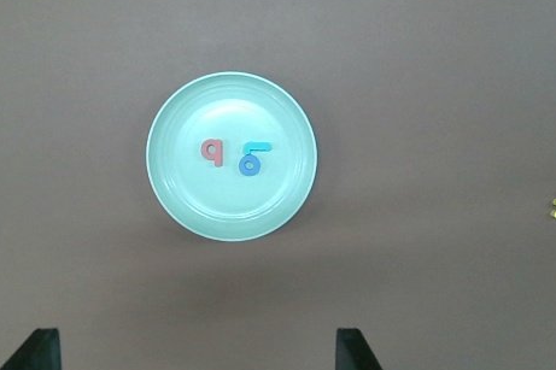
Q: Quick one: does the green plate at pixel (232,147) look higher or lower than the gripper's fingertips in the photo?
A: higher
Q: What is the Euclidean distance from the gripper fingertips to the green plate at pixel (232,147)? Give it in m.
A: 0.402
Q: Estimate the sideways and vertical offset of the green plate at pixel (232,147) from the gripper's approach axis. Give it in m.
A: 0.013 to the right, 0.044 up
